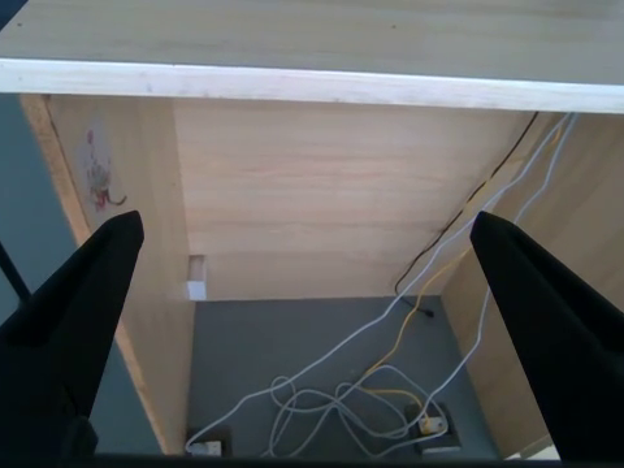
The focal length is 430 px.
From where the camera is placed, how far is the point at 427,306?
4.334 ft

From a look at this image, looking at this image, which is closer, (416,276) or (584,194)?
(584,194)

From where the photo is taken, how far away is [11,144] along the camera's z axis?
146.6cm

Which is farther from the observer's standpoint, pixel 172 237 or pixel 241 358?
pixel 241 358

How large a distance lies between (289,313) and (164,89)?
1.07 metres

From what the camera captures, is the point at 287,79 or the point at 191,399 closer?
the point at 287,79

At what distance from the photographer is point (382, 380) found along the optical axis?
1158mm

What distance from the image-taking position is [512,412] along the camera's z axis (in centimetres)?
105.2

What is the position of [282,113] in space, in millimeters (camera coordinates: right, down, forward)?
(-55, -223, 824)

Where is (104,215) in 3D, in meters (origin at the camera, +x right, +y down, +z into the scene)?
(-0.174, -0.015, 0.358)

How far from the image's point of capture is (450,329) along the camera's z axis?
1.28 m

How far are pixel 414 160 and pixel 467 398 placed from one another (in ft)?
2.14

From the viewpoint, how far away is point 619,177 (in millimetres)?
788

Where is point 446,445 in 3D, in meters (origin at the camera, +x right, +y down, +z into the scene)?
(0.327, 0.518, 1.085)

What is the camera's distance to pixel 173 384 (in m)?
0.78

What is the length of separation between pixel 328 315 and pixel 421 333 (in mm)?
269

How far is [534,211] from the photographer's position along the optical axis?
97.6cm

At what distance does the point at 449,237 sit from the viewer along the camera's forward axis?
1.16 meters

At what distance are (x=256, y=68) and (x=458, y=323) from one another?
3.880 feet

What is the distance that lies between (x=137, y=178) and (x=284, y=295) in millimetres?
817

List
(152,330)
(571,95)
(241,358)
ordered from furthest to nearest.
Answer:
(241,358), (152,330), (571,95)

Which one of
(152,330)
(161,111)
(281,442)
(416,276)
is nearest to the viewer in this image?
(152,330)

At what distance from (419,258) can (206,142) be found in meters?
0.67
